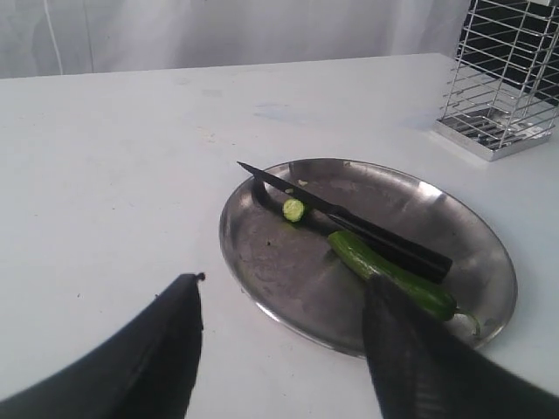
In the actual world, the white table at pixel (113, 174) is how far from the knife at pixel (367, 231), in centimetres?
about 25.8 cm
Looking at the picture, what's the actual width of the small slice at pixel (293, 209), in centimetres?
about 2.2 cm
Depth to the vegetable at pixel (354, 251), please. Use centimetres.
about 34.1 cm
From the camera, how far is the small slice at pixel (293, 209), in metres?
about 0.394 m
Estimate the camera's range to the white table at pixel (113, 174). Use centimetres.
about 43.9 cm
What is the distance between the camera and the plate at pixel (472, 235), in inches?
about 15.2 in
